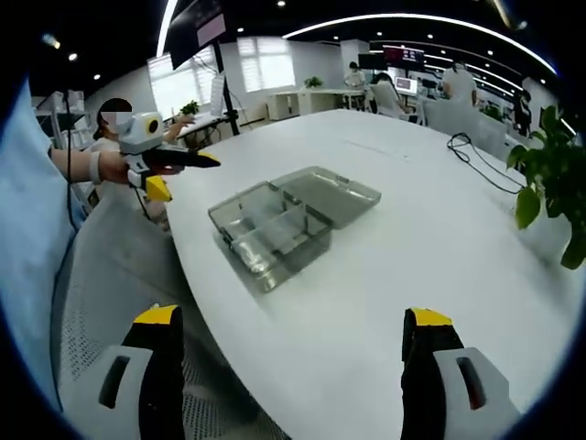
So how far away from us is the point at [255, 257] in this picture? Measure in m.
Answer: ~0.267 meters
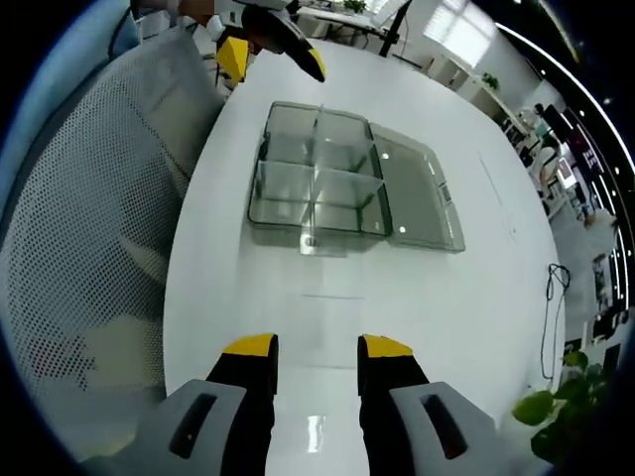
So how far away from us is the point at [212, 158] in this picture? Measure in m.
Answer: ~0.209 meters
